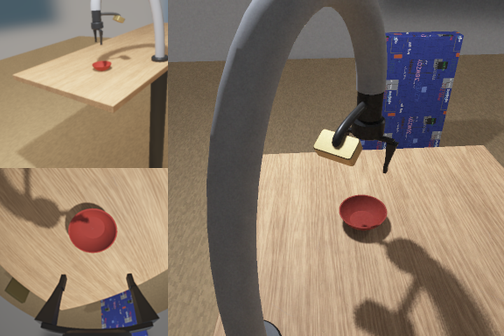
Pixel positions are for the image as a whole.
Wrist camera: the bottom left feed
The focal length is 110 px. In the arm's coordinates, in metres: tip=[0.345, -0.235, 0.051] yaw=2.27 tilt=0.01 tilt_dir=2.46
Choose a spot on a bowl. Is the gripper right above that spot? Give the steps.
Bowl: at (92, 231)
Where the gripper would land: (95, 231)
Error right in the picture ≈ -0.007 m
Error up in the picture ≈ 0.002 m
Picture right, in the arm's axes = (cos(yaw), sin(yaw)) = (cos(2.27), sin(2.27)) = (-0.644, 0.765)
Picture up, in the arm's axes = (-sin(yaw), cos(yaw)) = (-0.765, -0.644)
Move = error right × picture right + error up × picture up = -0.007 × (-0.644, 0.765) + 0.002 × (-0.765, -0.644) = (0.003, -0.007) m
Target = tip + move = (0.345, -0.235) + (0.003, -0.007) = (0.348, -0.242) m
Length of the move = √(0.003² + (-0.007)²) = 0.008 m
Lined up (within 0.02 m)? 0.008 < 0.02, so yes
